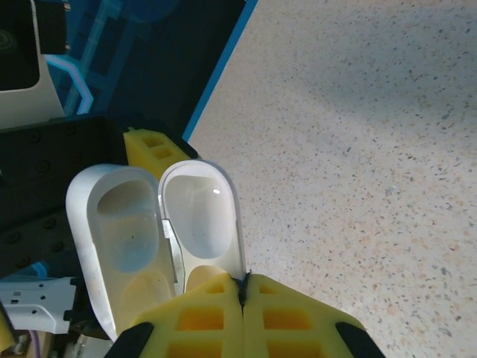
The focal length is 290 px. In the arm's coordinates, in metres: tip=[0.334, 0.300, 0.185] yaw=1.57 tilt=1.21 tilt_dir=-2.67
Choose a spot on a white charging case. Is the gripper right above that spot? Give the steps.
White charging case: at (153, 239)
Going straight down, the gripper lands at: (453, 318)
Gap right in the image ≈ -0.019 m
Gap up in the image ≈ 0.017 m
Image right, in the arm's axes = (cos(yaw), sin(yaw)) = (cos(1.57), sin(1.57)) = (0.001, 1.000)
Image up, in the arm's axes = (-sin(yaw), cos(yaw)) = (-1.000, 0.001)
Move = gap right * image right + gap up * image up = -0.019 * (0.001, 1.000) + 0.017 * (-1.000, 0.001) = (-0.017, -0.019) m
Goal = tip + move = (0.334, 0.300) + (-0.017, -0.019) = (0.317, 0.281) m
Distance to move = sqrt((-0.017)^2 + (-0.019)^2) = 0.025 m
Lined up (within 0.02 m)? 0.025 >= 0.02, so no
